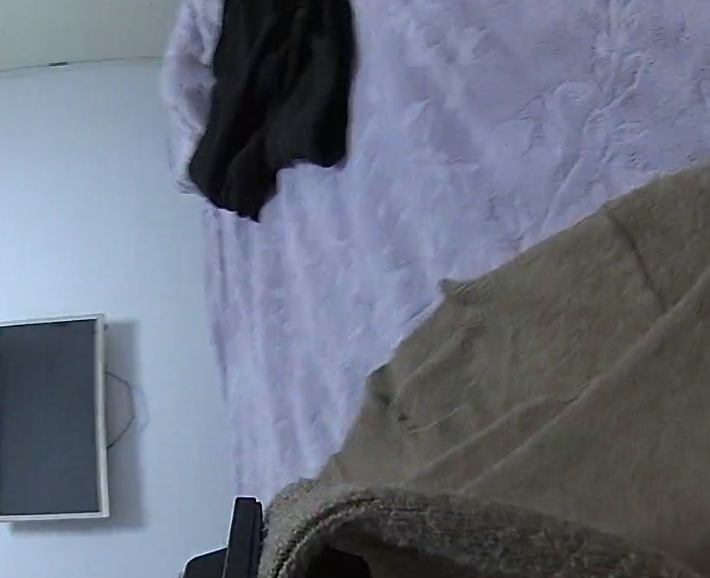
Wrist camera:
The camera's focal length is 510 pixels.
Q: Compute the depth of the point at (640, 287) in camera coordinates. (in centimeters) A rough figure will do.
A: 15
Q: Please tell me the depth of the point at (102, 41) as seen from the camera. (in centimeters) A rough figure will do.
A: 215
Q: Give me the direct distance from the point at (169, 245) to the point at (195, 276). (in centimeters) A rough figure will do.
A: 17
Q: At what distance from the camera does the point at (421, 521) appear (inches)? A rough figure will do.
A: 4
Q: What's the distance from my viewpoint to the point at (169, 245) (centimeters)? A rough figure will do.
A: 181
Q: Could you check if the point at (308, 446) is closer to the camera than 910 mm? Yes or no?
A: yes
